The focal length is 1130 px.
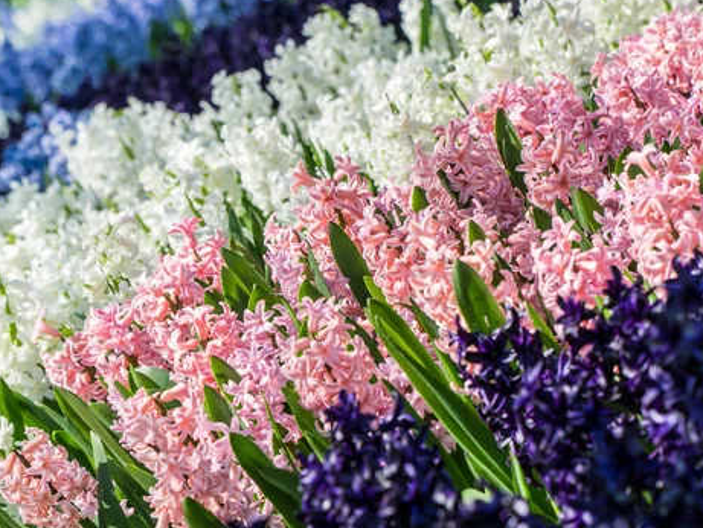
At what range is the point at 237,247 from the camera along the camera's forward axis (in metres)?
3.34

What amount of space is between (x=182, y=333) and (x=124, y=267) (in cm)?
102

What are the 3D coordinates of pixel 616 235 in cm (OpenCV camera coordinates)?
(57, -6, 240)

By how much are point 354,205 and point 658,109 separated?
2.68 feet

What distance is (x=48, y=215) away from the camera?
4.95m

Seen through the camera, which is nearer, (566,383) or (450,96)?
(566,383)

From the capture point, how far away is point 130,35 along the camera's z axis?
8850 mm

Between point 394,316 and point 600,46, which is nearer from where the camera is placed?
point 394,316

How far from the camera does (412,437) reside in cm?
193

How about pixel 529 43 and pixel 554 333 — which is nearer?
pixel 554 333

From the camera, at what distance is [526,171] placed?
9.49ft

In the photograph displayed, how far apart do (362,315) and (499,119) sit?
0.67 metres

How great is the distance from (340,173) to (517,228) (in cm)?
49

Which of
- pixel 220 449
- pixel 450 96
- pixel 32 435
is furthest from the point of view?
pixel 450 96

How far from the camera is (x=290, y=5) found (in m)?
7.35

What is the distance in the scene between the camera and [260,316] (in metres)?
2.63

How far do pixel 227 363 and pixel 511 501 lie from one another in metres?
1.18

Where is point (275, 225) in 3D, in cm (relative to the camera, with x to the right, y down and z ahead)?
(-21, -11, 306)

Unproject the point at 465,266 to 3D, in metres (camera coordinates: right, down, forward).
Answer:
(0.23, 0.00, 2.23)

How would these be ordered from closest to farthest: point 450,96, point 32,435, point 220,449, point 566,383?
1. point 566,383
2. point 220,449
3. point 32,435
4. point 450,96

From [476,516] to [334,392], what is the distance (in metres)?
0.82

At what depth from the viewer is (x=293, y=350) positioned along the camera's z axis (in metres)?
2.25

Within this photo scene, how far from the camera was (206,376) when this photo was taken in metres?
2.59
